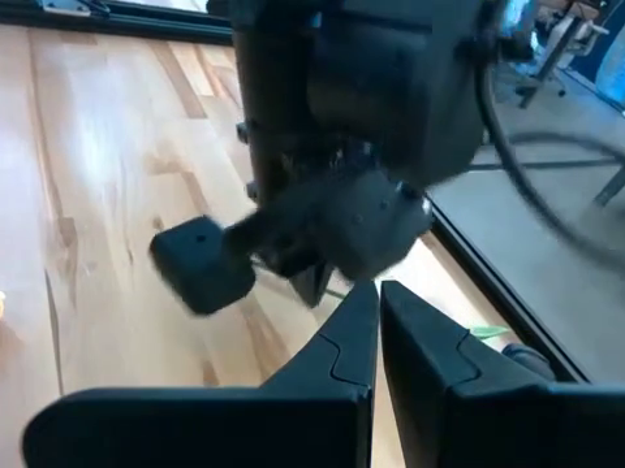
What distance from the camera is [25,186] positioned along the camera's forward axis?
36.5 cm

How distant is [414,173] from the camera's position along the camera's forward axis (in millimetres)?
169

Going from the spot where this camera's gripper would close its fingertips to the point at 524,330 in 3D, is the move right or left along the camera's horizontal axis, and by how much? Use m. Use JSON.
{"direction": "right", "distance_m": 0.183}

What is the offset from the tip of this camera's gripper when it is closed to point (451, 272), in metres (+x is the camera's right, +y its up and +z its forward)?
(0.125, -0.022, 0.323)

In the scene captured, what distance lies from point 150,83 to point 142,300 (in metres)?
0.319

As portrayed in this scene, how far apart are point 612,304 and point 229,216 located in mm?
2086

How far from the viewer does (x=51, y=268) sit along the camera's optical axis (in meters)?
0.320

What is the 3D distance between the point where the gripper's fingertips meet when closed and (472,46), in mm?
110

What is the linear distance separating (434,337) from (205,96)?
528mm

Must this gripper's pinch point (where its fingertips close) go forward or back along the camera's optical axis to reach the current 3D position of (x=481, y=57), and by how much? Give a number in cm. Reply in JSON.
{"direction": "forward", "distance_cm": 5.3}

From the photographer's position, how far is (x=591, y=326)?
1.709m

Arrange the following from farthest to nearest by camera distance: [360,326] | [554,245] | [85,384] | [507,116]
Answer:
[507,116], [554,245], [85,384], [360,326]

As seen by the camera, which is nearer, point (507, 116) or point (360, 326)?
point (360, 326)

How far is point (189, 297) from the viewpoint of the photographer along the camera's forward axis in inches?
8.96

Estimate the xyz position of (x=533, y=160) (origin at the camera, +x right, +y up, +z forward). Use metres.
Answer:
(1.479, 0.494, 2.714)

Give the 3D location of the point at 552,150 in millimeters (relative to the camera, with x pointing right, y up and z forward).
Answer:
(1756, 615, 2945)

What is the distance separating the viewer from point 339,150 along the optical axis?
8.46 inches

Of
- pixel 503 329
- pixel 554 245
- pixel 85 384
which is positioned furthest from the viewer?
pixel 554 245

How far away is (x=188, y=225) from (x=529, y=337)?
32.3 centimetres

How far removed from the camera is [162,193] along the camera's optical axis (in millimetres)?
402

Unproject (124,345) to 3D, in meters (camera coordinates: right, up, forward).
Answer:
(-0.125, -0.074, 0.293)

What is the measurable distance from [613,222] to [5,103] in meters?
2.844

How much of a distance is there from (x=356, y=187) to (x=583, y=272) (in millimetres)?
2212

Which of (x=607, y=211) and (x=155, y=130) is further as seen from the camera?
(x=607, y=211)

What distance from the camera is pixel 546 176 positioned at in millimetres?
2573

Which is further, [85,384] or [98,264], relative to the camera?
[98,264]

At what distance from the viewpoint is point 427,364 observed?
66 millimetres
